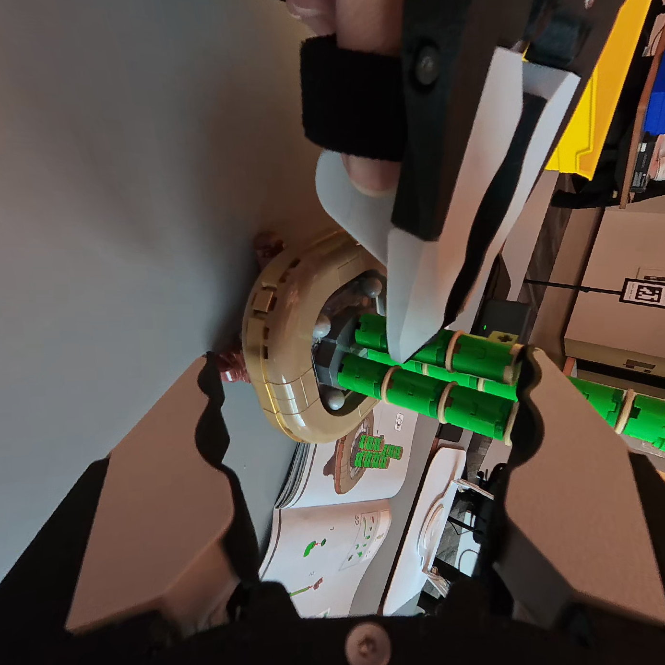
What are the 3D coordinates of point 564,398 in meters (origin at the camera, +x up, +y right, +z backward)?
(-0.018, 0.062, -0.094)

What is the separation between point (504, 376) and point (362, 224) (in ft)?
0.238

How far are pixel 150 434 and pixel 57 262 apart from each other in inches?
2.98

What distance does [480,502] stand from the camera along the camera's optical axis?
2.476 m

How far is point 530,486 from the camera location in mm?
70

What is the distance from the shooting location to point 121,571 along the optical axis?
6.3 centimetres

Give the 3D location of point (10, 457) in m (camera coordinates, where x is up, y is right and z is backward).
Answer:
(-0.042, -0.103, -0.134)

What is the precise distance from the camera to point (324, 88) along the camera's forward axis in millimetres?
104

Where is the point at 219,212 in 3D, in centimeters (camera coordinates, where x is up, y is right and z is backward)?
(4.8, -4.6, -17.8)

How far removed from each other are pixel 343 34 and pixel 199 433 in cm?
9.9

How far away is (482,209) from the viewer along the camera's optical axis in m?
0.135

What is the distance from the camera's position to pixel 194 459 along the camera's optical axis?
8.5 centimetres

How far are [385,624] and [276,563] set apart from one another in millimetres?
231

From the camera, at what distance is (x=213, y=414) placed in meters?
0.105

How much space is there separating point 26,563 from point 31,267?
0.095m

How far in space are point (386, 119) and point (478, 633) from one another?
0.106 m

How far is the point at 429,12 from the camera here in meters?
0.075

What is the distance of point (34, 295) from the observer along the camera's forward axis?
0.438 ft
